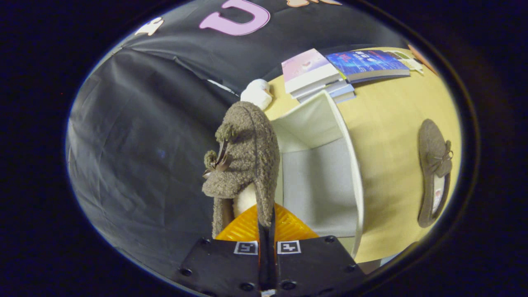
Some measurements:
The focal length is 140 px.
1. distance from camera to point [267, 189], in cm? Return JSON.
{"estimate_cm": 11.6}
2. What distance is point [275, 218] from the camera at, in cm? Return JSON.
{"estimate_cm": 10.7}
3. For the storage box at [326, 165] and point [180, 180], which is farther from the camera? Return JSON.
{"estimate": "point [180, 180]"}
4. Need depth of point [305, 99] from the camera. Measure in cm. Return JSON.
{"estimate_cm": 32.6}
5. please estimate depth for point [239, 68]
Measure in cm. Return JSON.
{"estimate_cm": 62.8}
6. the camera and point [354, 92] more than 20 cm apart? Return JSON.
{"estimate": true}
